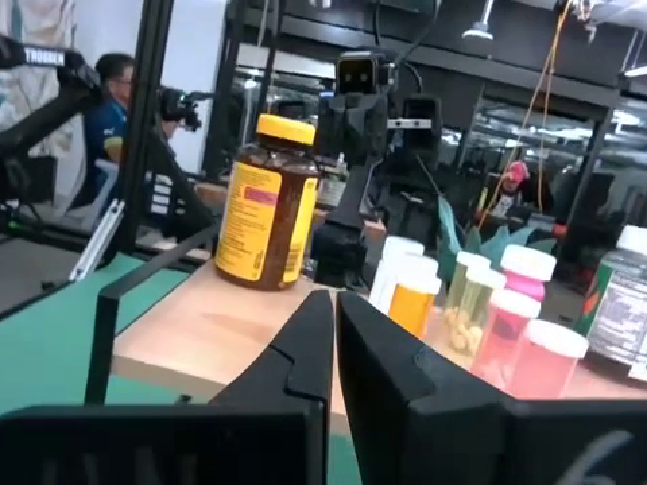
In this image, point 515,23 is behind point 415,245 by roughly 3265 millimeters.
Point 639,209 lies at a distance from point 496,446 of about 4648 millimeters.
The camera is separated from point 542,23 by 3613 millimeters.
